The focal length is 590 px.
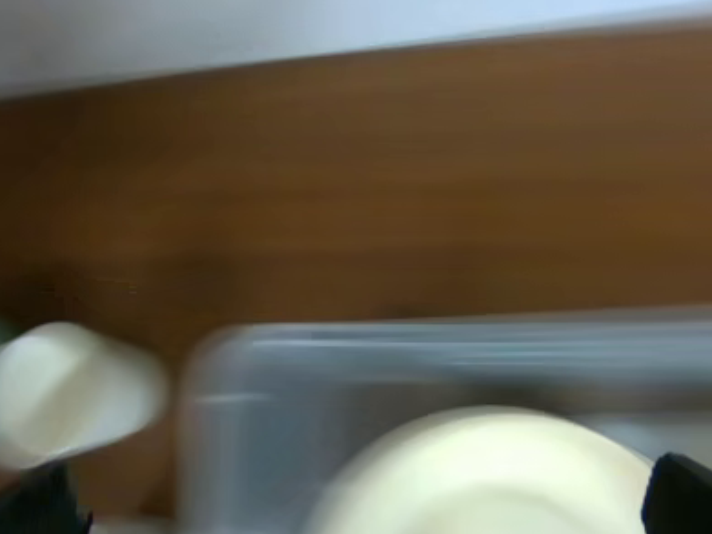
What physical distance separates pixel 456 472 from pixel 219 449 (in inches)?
6.62

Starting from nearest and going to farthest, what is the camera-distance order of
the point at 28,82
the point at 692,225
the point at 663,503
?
the point at 663,503, the point at 692,225, the point at 28,82

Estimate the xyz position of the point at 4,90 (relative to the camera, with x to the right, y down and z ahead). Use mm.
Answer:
(-307, -154, 525)

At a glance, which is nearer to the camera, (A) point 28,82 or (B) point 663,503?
(B) point 663,503

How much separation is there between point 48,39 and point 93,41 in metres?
0.04

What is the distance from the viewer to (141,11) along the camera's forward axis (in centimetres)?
40.6

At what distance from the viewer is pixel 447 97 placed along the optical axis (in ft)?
1.36

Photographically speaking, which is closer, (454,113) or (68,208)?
(454,113)

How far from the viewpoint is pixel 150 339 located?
16.99 inches

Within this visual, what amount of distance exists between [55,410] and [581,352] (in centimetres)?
32.2

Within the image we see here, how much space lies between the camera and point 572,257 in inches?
14.53

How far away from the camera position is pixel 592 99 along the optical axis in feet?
1.28

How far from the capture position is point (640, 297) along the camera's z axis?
353 mm

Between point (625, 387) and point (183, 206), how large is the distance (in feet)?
1.08

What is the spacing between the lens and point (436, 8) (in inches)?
15.58

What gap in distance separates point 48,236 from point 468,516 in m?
0.38

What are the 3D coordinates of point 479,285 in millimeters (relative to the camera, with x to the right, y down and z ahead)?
(80, 12, 380)

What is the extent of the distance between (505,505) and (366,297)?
6.07 inches

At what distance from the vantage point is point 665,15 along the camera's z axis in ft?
1.26

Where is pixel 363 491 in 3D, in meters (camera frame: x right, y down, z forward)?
(0.004, 0.115, 0.300)

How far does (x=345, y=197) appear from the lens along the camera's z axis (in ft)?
1.37

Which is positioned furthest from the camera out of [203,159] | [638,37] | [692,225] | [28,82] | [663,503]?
[28,82]

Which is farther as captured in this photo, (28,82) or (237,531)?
(28,82)
